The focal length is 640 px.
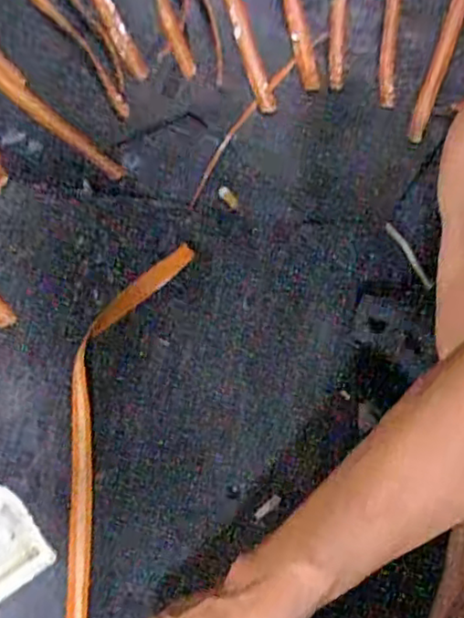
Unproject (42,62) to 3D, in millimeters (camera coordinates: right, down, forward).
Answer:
(-192, -237, 703)

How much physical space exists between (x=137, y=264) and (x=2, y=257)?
0.113 metres

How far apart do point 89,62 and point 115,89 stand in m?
0.038

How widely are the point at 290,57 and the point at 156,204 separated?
230 mm

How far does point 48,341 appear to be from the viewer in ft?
1.703

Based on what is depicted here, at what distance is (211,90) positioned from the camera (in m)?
0.696

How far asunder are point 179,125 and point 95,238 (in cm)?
16.1

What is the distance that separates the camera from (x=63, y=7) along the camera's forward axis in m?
0.733

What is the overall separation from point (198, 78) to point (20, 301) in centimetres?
31.3

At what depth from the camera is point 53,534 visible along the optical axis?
44.8cm

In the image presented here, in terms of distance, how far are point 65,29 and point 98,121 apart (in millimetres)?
112

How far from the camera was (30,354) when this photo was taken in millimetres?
515

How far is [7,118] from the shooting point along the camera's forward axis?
66.5 cm

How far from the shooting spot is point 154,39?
727 mm

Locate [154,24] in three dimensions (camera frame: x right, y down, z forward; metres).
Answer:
(-0.081, -0.280, 0.731)

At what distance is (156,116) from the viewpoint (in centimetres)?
67.5

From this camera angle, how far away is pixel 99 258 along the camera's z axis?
1.844ft

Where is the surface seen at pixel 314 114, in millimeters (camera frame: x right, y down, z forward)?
(82, -187, 709)
